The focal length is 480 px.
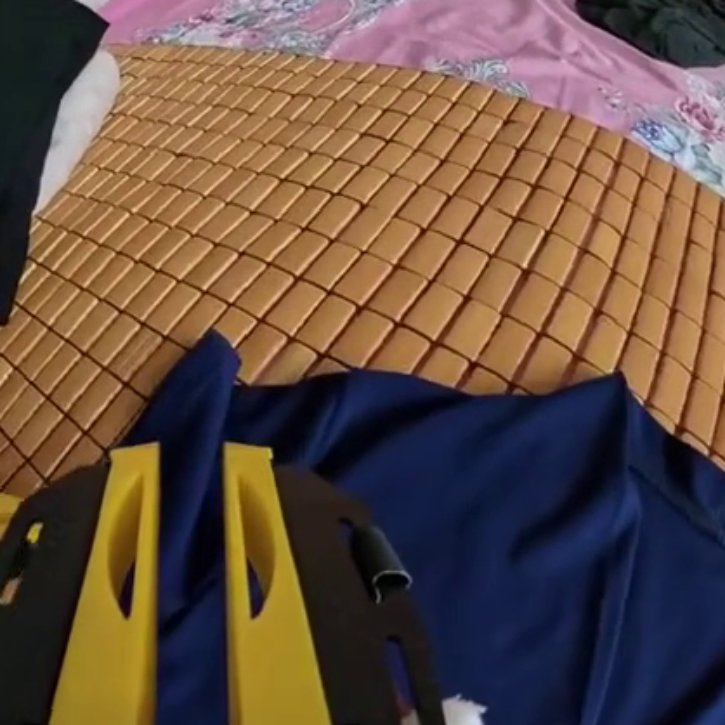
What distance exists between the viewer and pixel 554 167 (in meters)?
0.38

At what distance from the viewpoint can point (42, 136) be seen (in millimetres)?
367

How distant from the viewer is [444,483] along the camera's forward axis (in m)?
0.24

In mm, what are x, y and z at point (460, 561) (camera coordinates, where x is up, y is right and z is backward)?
(-90, 51, -222)

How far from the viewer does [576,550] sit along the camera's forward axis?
0.743 ft

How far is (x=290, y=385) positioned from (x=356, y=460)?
62 mm

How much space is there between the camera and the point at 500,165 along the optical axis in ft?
1.26

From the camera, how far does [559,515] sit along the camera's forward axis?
9.20 inches

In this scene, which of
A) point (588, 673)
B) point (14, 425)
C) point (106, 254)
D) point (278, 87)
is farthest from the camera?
point (278, 87)

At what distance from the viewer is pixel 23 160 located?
0.34 meters

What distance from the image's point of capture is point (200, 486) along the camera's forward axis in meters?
0.24

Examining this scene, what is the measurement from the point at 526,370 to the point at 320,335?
123 mm

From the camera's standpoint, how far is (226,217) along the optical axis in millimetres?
363

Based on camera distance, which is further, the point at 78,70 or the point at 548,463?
the point at 78,70

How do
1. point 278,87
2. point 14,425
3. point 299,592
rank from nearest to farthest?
point 299,592
point 14,425
point 278,87

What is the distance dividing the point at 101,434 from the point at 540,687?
0.28m

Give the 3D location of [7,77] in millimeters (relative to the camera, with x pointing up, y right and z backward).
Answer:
(289, -297, -335)

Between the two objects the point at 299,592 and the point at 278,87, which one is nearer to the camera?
the point at 299,592

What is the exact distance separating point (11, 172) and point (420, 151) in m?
0.34

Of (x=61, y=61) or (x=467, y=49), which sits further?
(x=467, y=49)

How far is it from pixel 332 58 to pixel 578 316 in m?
0.40

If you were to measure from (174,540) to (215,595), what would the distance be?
3.7 cm

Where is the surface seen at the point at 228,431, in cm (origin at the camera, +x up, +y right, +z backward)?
(-3.7, -7.3, -25.9)
